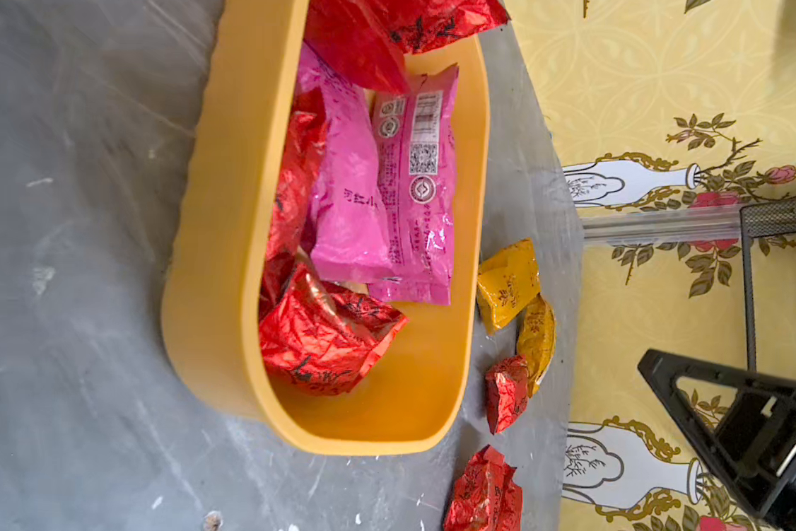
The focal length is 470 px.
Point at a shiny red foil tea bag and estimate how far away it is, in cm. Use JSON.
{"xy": [325, 332], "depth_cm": 21.0}
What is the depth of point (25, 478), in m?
0.150
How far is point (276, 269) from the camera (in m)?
0.188
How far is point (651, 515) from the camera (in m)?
0.772
